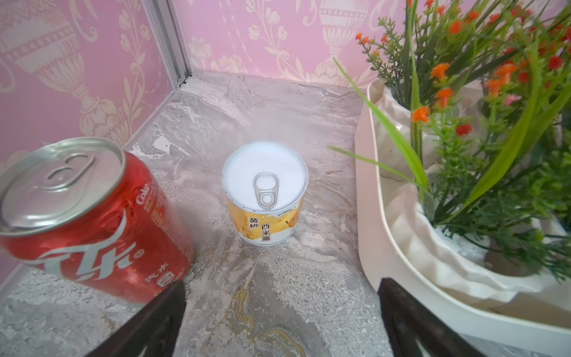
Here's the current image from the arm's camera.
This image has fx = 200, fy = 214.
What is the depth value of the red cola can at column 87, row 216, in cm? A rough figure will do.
Around 9 cm.
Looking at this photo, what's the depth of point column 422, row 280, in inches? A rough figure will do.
Around 4 in.
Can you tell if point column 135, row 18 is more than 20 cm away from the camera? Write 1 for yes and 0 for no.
1
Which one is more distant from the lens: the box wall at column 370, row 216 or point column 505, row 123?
The box wall at column 370, row 216.
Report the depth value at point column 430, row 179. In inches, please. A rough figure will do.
Around 5 in.
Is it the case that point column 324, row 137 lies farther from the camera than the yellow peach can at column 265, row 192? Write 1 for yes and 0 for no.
1
